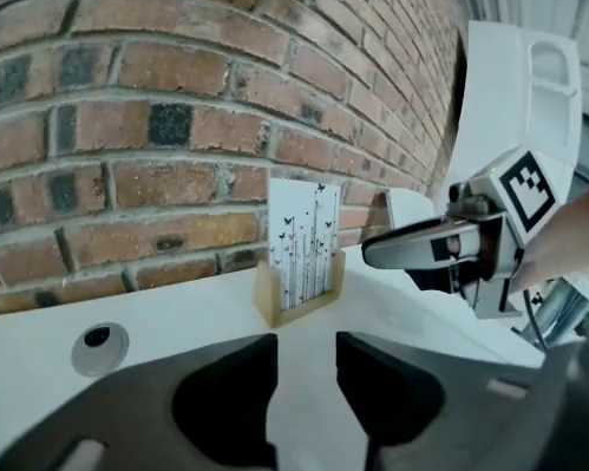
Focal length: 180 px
Prompt: What's the camera depth reading for pixel (303, 338) in mm? Answer in JSON.
Response: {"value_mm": 154}

Prompt: How far is pixel (408, 190) from where the picture was taken in mm? Answer in JSON.
Response: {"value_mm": 490}

Prompt: Say how much deeper pixel (399, 109) sits than pixel (322, 346). Measure in mm. Answer in JSON.
Response: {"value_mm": 201}

Prompt: At what distance from the camera does pixel (447, 242) appear in mm? Answer in JSON.
Response: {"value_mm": 116}

Prompt: checking depth order, pixel (355, 285) or pixel (423, 150) nearer the camera? Answer in JSON.
Response: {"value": "pixel (355, 285)"}

Prompt: Length of the straight line joining pixel (303, 338) and pixel (423, 150) in mm? Answer in JSON.
Response: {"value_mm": 709}

